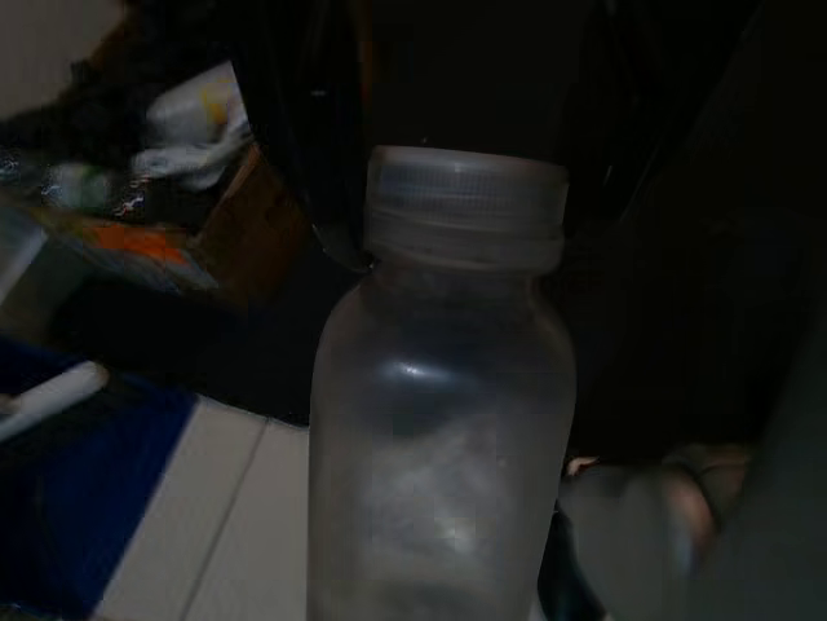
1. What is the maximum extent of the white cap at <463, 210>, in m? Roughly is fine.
Approx. 0.03 m
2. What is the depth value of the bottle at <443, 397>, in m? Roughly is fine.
Approx. 0.09 m
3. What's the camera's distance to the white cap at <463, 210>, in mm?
Approx. 78 mm
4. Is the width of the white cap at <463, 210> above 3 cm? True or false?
False
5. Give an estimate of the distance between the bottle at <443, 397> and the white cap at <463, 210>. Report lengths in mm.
Approx. 33 mm
